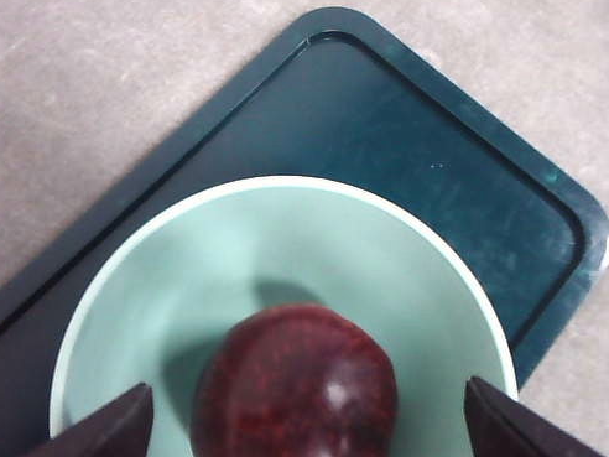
tcp to the dark maroon plum along the approach axis, how far
(in m) Just the number. Answer: 0.022
In the wrist camera image, what side-to-side and up-down translation aligns the tool tip with the dark maroon plum (m)? Just the number. Use signs: + is left and down. Answer: 0.005, 0.021
gripper to the teal bowl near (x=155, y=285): go left or go right? Answer: left
Is the dark tray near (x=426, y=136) positioned to the left or right of the gripper in this frame? Answer: right
From the camera, how far is the teal bowl (m)? Just the number. Answer: 0.184
